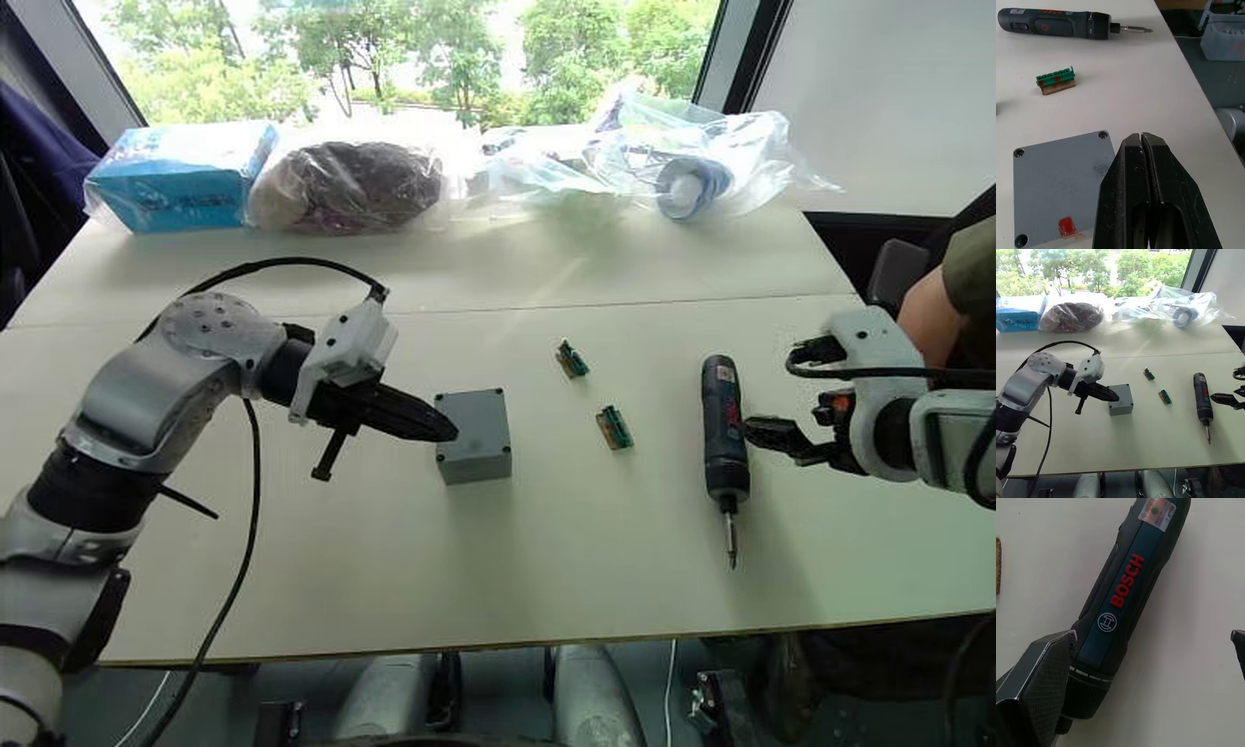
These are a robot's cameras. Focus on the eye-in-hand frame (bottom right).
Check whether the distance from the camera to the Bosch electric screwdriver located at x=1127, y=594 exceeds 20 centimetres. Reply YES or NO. NO
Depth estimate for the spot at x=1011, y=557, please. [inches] It's 7.4 inches away.
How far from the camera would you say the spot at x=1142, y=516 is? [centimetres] About 14.5 centimetres from the camera.
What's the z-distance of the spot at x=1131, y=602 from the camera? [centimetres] Close to 14.3 centimetres.
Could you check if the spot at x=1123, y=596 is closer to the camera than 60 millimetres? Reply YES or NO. NO
